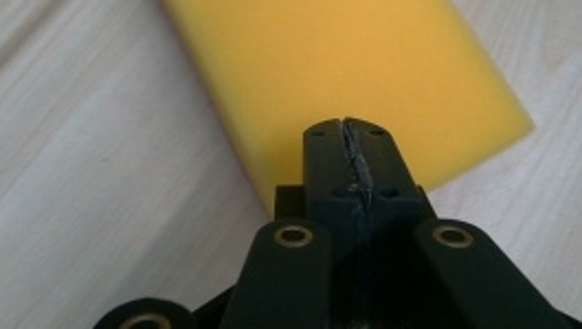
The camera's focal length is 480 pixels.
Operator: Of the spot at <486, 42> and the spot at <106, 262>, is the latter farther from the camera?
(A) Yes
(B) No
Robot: B
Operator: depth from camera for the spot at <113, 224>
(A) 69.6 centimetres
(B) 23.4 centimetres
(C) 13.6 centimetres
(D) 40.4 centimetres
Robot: C
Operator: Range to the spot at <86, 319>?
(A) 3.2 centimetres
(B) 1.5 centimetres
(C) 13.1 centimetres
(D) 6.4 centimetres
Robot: C
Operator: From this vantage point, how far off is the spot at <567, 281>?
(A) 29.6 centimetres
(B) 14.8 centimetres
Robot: B
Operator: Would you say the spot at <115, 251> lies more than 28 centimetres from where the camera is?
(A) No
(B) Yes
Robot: A
